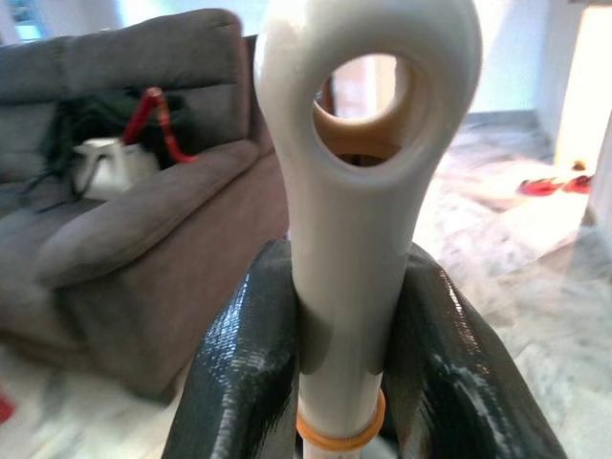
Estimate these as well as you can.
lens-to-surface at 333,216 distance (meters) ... 0.059
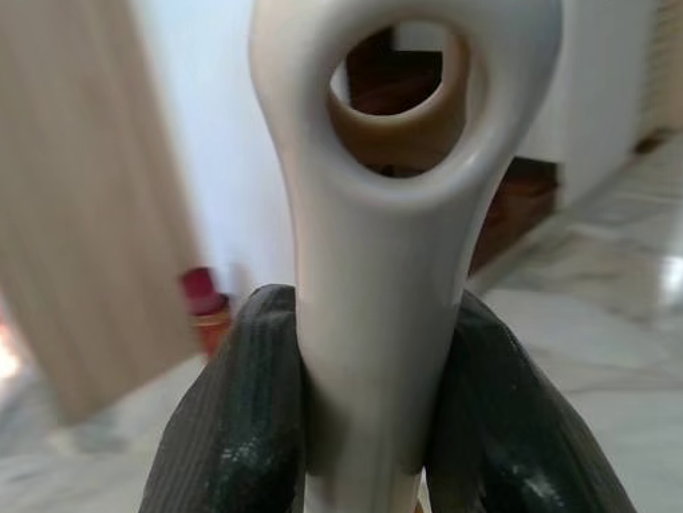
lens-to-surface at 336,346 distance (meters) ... 0.067
